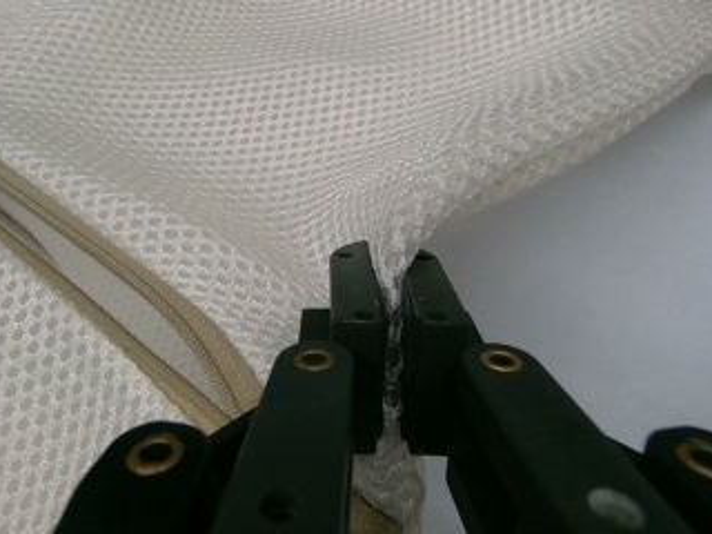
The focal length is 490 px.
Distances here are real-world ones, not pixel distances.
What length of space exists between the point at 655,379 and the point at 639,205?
6.2 centimetres

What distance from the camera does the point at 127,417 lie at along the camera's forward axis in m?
0.10

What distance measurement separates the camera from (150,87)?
0.18 m

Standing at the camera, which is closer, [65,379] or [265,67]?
[65,379]

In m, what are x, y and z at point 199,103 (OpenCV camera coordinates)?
(-0.057, -0.059, 0.172)

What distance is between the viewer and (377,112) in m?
0.16

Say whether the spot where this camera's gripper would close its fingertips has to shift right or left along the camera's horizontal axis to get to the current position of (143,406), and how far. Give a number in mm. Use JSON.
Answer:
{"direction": "left", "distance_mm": 51}

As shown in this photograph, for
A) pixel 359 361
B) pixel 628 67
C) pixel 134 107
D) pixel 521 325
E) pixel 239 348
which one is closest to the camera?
pixel 359 361

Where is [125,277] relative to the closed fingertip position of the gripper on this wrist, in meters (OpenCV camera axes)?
(-0.061, -0.004, 0.004)

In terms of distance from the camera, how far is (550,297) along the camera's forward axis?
15.2cm

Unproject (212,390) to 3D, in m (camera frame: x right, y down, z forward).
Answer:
(-0.031, 0.027, 0.105)

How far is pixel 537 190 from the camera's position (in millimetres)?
174

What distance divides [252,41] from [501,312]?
14.4 cm

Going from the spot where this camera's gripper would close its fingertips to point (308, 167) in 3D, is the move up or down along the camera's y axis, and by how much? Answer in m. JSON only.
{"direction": "up", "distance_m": 0.039}

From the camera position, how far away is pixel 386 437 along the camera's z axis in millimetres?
82

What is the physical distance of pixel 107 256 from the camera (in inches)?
4.67

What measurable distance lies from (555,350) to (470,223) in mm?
51

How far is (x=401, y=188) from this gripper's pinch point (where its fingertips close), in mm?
26

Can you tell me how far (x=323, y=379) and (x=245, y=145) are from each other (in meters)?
0.12

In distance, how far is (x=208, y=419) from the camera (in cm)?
10.2

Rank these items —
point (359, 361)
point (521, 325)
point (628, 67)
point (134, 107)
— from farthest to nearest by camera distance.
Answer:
point (134, 107)
point (521, 325)
point (628, 67)
point (359, 361)

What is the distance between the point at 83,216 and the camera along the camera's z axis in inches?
4.92

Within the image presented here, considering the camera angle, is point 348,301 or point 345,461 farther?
point 348,301

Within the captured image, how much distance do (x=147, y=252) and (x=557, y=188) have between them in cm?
13.7

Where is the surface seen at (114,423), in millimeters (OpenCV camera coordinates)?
(-54, 35, 105)

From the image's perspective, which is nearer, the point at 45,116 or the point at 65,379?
the point at 65,379

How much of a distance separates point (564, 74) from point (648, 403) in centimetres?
9.1
